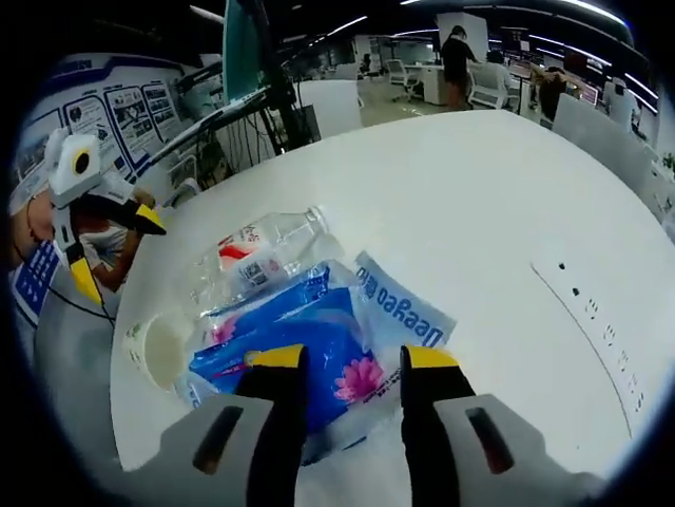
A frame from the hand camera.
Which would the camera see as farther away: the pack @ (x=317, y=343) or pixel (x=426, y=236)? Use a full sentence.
Of the pack @ (x=317, y=343) and pixel (x=426, y=236), the one farther from the camera is pixel (x=426, y=236).
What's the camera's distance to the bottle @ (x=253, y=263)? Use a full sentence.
The camera is separated from the bottle @ (x=253, y=263) by 17 cm.
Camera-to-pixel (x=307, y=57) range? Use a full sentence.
Looking through the camera, pixel (x=307, y=57) is about 355 cm away.
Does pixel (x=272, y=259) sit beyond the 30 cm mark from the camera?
No
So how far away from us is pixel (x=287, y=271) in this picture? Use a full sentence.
The range from the camera to pixel (x=287, y=271) is 19 cm.
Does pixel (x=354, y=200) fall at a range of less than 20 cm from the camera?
No
